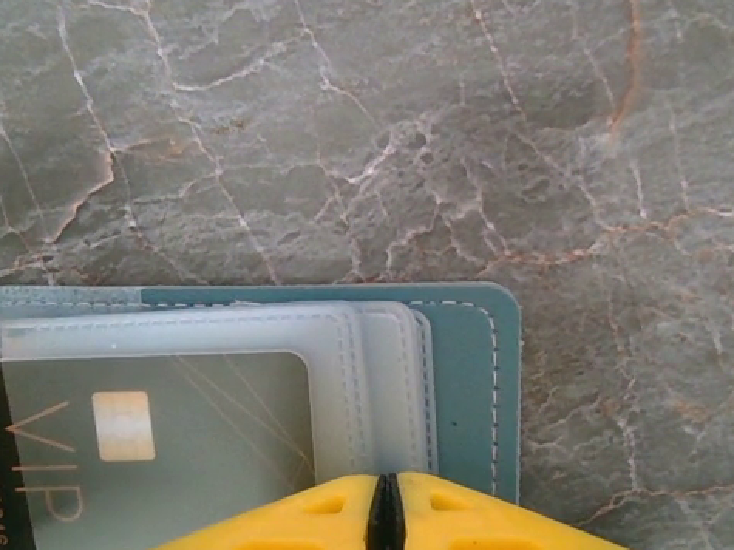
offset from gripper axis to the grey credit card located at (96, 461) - left: 4.4 cm; up: 0.7 cm
